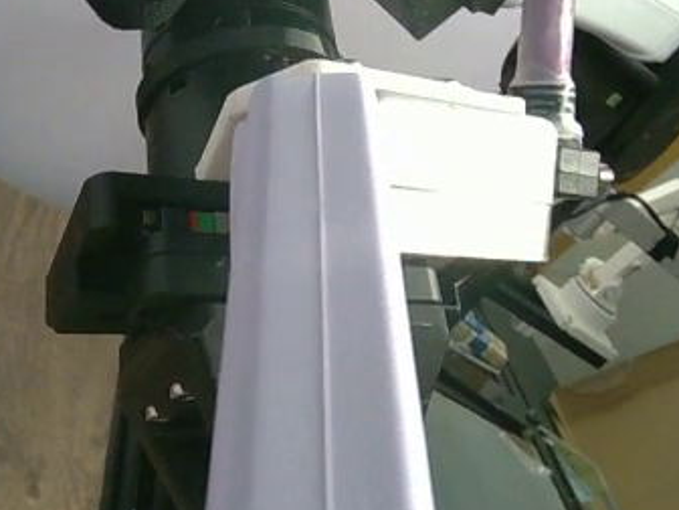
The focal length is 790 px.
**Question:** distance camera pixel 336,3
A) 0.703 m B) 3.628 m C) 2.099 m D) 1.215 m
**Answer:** A) 0.703 m

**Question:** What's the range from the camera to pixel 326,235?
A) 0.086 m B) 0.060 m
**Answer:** A) 0.086 m

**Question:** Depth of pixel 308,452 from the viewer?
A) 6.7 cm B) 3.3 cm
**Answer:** A) 6.7 cm

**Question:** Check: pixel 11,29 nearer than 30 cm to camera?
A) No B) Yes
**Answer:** A) No

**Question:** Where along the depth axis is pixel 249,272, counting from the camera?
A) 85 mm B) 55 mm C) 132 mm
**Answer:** A) 85 mm

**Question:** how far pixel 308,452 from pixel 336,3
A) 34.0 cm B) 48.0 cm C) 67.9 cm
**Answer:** C) 67.9 cm

